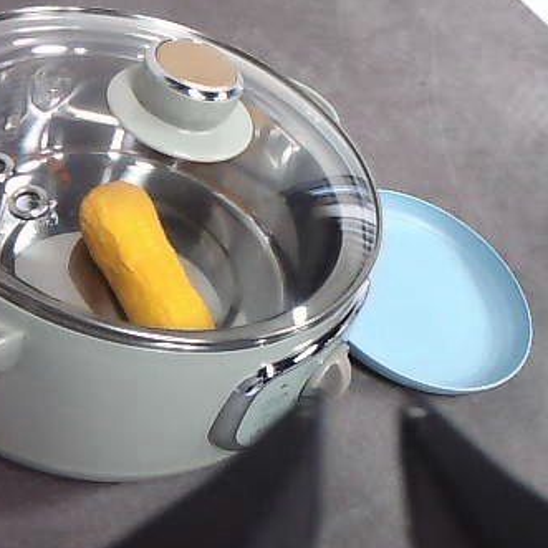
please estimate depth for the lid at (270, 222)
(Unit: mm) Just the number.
481
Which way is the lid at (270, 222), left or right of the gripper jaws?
left
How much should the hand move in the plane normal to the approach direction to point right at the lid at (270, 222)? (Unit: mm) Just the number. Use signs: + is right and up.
-58, -74
